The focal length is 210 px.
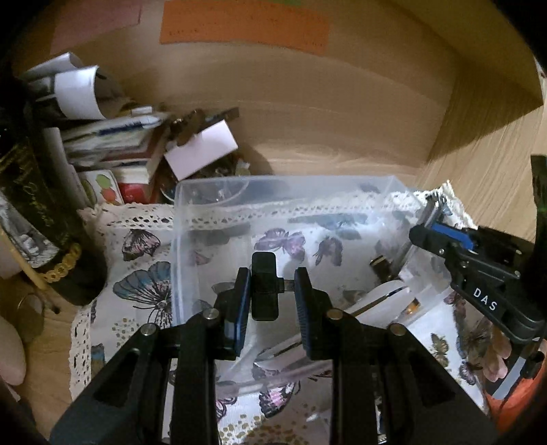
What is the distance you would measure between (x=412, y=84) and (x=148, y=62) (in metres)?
0.41

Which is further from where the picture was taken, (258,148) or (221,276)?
(258,148)

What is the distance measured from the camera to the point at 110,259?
6.74 inches

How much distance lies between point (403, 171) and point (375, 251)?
0.26 m

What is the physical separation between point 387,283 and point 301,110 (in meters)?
0.24

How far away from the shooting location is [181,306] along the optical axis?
9.3cm

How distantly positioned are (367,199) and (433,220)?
0.15 metres

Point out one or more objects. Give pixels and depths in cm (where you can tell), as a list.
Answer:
- clear plastic box (259, 185)
- small black plug-like adapter (264, 287): 11.7 cm
- butterfly-print cloth (143, 291): 15.4 cm

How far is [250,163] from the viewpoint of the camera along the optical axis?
30.2 centimetres

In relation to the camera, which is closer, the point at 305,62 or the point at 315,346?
the point at 315,346

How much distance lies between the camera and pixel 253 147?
28.7 centimetres

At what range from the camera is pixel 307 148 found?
310mm

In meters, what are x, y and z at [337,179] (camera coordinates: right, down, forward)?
(0.069, -0.044, 0.215)

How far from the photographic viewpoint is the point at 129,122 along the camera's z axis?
13.1 cm

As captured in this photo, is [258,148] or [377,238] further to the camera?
[258,148]

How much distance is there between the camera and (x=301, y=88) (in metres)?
0.24

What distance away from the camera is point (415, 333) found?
0.16 metres

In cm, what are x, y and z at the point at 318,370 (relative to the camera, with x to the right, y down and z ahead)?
(3.6, 11.9, 13.3)
